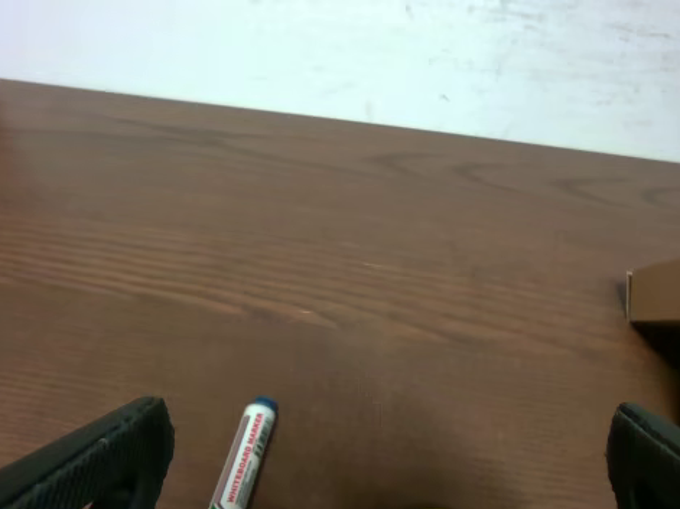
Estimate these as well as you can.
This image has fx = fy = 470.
<question>How far ahead of your fingertips is the blue-capped whiteboard marker, counting only the way the gripper faces? In centimeters, please. Roughly is fine. Reply in plain English.</question>
<answer>The blue-capped whiteboard marker: 10 cm.</answer>
<question>what correction lines the end effector up with the blue-capped whiteboard marker? horizontal and vertical
In centimeters, please. Roughly is fine. Reply in plain English.</question>
<answer>About 7 cm left and 11 cm down.</answer>
